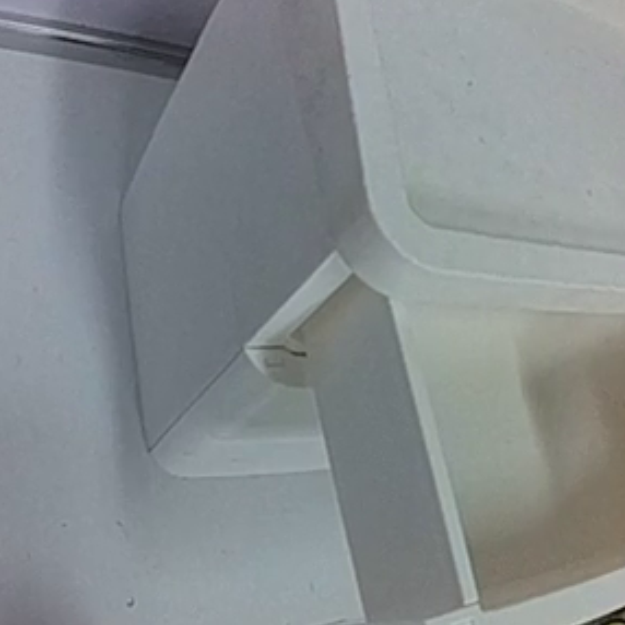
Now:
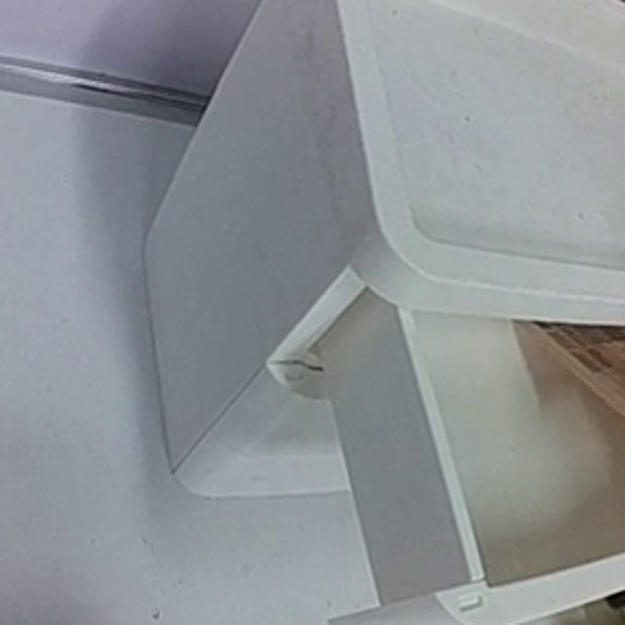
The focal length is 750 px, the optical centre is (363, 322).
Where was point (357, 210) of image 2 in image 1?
[345, 190]
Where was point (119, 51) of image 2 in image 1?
[98, 0]
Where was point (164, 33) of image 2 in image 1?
out of view
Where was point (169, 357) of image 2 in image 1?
[145, 329]
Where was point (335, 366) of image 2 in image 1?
[319, 352]
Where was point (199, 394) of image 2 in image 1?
[176, 373]
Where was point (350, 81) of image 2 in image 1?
[340, 44]
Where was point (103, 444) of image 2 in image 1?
[76, 422]
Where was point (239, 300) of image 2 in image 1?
[217, 277]
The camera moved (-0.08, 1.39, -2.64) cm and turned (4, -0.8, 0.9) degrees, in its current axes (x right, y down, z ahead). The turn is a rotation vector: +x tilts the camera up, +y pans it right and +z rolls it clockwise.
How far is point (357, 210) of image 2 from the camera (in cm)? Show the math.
Same point in image 1: (345, 190)
Lens distortion: small
With the camera's turn undone = (345, 190) rotated by (-4, 0.8, -0.9) degrees = (354, 244)
Disparity in y = 244 − 210 = 34 px
Pixels from centre = 244 − 322 = -78 px
Depth = (focal length × move down − pixels from centre × move ahead) / disparity = (750 × 1.39 − (-78) × (-2.64)) / 34 = (1042.5 − 205.92) / 34 = 836.58 / 34 = 24.6 cm
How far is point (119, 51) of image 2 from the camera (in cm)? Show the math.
Same point in image 1: (98, 0)
Lens distortion: too large to triangulate
Depth ≈ 55.3 cm
